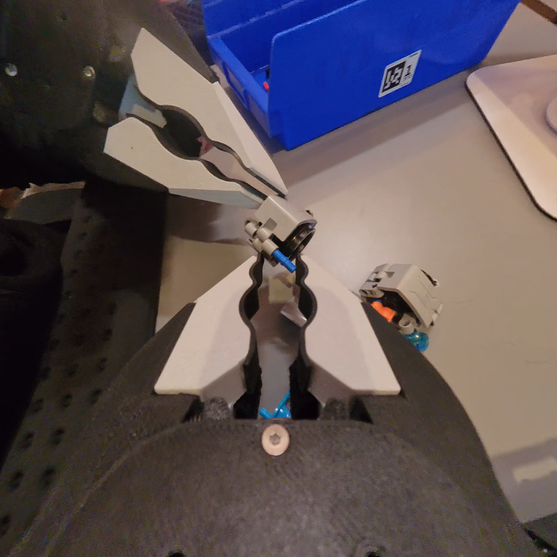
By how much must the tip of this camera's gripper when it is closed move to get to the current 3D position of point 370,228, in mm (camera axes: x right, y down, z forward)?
(83, -31, 59)

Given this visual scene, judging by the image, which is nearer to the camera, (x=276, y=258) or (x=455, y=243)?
(x=276, y=258)

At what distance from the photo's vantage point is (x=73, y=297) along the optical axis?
204mm

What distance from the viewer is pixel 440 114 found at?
0.839ft

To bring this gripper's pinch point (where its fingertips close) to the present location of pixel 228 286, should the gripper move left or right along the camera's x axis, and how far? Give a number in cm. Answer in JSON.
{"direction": "left", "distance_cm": 2.2}

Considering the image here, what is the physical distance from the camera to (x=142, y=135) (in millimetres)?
128

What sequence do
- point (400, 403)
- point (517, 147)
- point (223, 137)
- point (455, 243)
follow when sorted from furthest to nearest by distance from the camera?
point (517, 147) > point (455, 243) > point (223, 137) > point (400, 403)

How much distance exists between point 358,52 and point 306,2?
202 mm

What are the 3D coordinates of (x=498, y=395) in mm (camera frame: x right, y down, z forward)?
(138, 74, 147)

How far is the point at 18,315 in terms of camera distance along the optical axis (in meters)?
0.172

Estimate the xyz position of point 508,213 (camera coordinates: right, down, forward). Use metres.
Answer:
(0.193, -0.055, 0.196)

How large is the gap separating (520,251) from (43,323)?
388 mm

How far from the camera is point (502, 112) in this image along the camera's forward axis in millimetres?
238

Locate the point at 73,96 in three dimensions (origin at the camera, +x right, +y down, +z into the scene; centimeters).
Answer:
(-10.7, -9.5, 12.2)

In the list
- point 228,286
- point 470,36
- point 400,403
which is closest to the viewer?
point 400,403

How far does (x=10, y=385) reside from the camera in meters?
0.166

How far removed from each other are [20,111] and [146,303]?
138mm

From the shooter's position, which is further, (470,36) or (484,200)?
(470,36)

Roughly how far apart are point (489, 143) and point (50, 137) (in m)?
0.355

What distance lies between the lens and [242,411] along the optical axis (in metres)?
0.165

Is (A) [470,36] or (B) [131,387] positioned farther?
(A) [470,36]

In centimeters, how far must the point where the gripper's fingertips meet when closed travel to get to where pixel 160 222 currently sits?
16.2

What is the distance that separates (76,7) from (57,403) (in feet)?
0.764

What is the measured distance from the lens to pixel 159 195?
257mm

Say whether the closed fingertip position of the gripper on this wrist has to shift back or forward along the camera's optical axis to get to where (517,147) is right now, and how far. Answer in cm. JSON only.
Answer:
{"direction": "forward", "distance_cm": 6.5}

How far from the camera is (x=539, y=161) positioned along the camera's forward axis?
0.208 metres

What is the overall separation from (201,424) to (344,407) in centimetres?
3.4
